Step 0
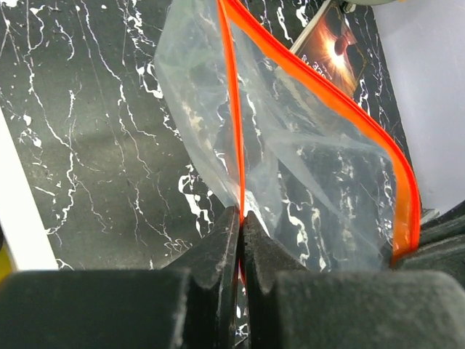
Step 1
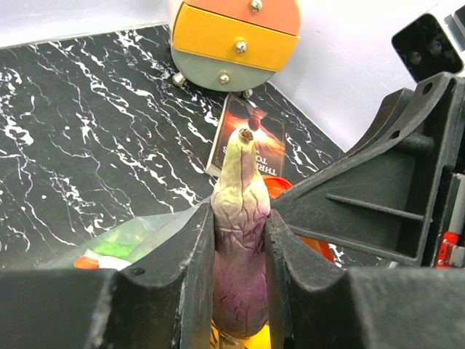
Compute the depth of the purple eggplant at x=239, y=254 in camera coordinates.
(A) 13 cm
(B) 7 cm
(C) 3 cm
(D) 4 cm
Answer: A
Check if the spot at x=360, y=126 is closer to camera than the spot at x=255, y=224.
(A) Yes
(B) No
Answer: B
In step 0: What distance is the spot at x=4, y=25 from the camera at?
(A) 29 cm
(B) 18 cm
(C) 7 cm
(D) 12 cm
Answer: A
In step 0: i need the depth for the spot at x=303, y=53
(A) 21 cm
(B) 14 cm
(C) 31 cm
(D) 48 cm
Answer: D
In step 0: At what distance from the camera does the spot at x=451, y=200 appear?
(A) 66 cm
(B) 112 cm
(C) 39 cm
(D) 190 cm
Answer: A
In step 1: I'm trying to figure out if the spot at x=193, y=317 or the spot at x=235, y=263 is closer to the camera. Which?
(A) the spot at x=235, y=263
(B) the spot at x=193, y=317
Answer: B
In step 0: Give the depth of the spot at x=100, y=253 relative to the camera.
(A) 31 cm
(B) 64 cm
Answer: A
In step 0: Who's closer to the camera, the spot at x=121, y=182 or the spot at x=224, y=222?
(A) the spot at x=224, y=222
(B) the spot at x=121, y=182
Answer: A
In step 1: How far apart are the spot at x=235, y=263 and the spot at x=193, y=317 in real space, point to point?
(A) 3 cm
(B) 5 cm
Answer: B
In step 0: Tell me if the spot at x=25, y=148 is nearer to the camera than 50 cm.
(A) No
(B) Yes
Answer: B
